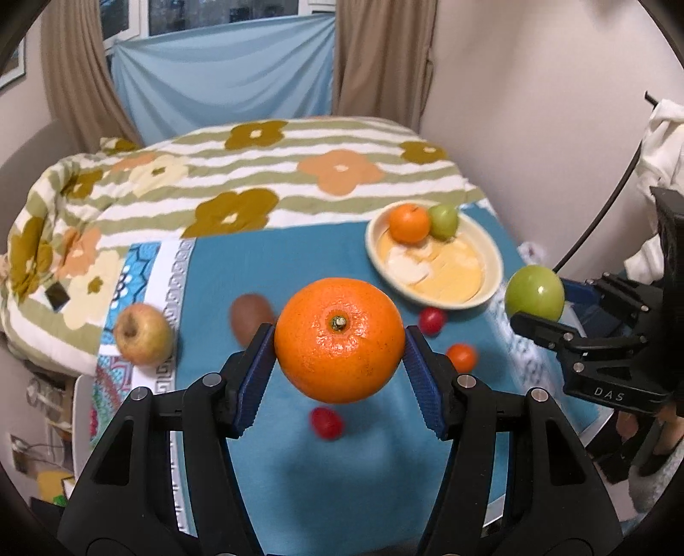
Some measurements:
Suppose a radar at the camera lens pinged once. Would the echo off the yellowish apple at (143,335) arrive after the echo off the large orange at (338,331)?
Yes

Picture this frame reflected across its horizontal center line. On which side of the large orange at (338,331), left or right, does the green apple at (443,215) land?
Right

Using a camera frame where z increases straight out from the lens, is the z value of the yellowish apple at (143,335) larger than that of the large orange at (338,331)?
Yes

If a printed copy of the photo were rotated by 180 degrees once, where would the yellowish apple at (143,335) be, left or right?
Right

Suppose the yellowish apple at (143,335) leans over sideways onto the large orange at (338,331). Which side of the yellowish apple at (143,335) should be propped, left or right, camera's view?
Right

